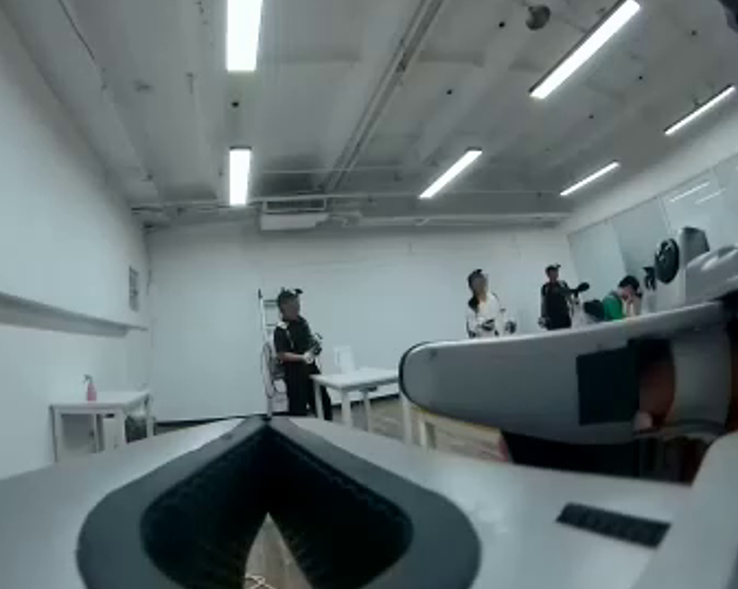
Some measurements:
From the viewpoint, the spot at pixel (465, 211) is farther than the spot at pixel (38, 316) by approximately 4.48 metres.
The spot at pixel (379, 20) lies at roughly 2.29 metres from the camera.
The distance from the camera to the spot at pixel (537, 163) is 6.21 metres.
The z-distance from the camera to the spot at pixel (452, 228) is 6.37 metres.
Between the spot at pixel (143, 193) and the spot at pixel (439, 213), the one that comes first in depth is the spot at pixel (143, 193).
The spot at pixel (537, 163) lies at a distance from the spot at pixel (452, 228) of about 2.17 metres.
